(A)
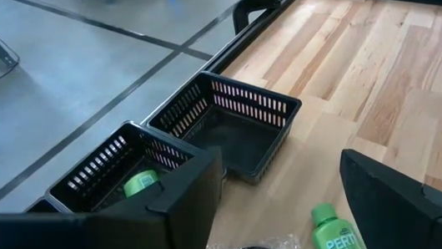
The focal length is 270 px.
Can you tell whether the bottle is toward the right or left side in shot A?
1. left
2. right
2
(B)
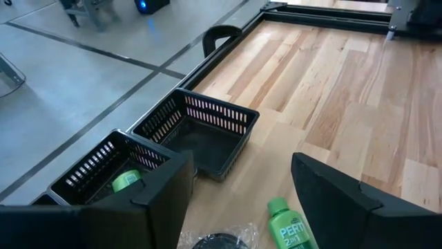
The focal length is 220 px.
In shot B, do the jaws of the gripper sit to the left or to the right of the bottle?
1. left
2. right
1
